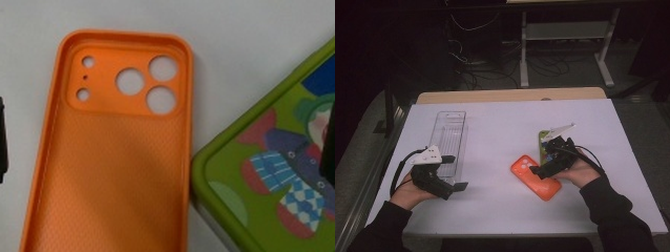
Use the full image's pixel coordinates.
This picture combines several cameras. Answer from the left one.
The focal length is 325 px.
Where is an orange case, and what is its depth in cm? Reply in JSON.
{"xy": [113, 151], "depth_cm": 16.9}
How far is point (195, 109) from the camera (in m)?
0.179
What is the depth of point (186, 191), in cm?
15.2
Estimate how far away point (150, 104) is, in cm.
18.1
